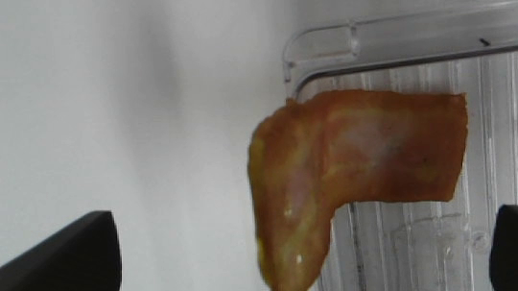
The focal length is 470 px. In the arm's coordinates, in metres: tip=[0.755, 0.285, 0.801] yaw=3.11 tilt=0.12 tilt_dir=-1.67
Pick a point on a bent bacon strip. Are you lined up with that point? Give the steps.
Bent bacon strip: at (356, 157)
Going straight down, the gripper lands at: (304, 241)
Offset right in the picture: about 0.020 m
Offset up in the picture: about 0.003 m
Picture right, in the arm's axes = (cos(yaw), sin(yaw)) = (cos(3.11), sin(3.11)) = (-1.000, 0.032)
Picture up, in the arm's axes = (-sin(yaw), cos(yaw)) = (-0.032, -1.000)
Move = offset right * picture right + offset up * picture up = 0.020 * (-1.000, 0.032) + 0.003 * (-0.032, -1.000) = (-0.020, -0.002) m
Target = tip + move = (0.755, 0.285) + (-0.020, -0.002) = (0.735, 0.283) m
Distance to move = sqrt((-0.020)^2 + (-0.002)^2) = 0.02010 m
Lined up (within 0.02 m)? 0.02010 >= 0.02, so no
